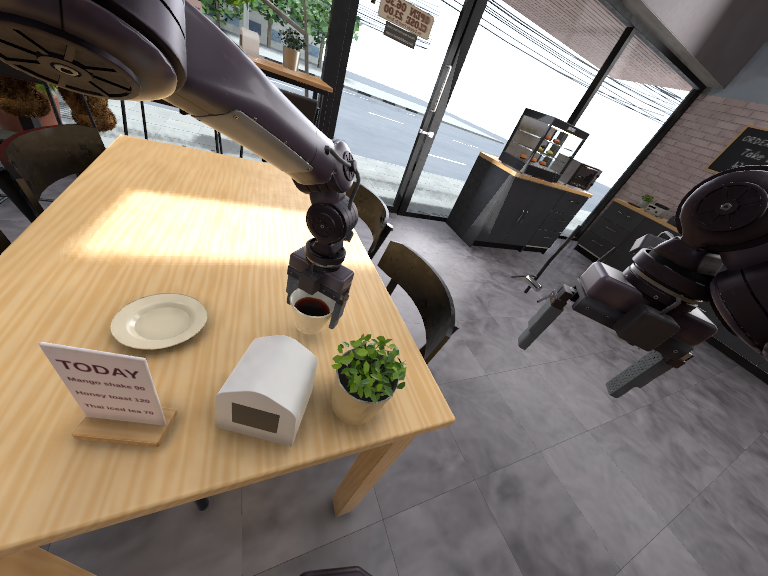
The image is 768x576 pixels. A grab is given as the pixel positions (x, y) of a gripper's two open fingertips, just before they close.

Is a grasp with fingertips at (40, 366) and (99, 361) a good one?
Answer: No

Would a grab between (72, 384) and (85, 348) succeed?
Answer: Yes

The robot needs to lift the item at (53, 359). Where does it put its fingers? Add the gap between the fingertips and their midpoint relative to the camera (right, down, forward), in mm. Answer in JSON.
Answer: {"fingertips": [[49, 382], [89, 347]], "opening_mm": 46, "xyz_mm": [-342, 83, 302]}

